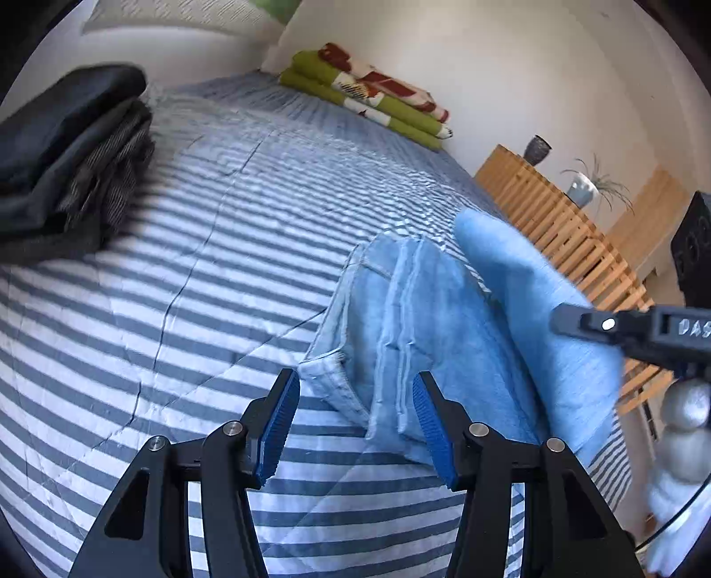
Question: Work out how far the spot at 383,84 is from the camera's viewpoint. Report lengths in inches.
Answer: About 34.2 in from the camera.

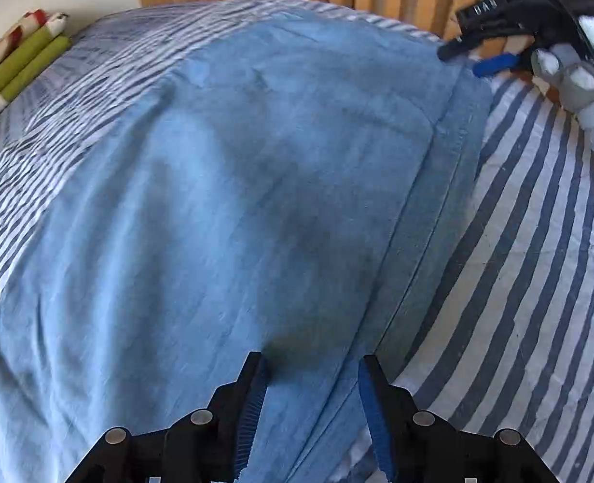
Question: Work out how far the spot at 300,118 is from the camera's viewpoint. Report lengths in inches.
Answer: About 7.7 in from the camera.

